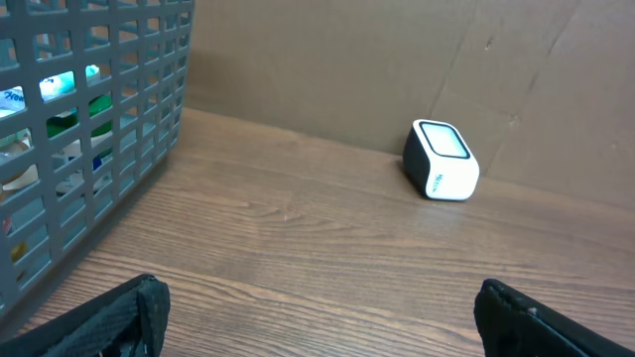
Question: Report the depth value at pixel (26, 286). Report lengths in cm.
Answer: 20.3 cm

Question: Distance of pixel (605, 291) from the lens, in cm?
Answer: 39.6 cm

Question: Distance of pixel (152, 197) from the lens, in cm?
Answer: 37.4 cm

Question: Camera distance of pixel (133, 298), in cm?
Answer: 8.1 cm

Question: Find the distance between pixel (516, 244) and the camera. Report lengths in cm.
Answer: 44.7 cm

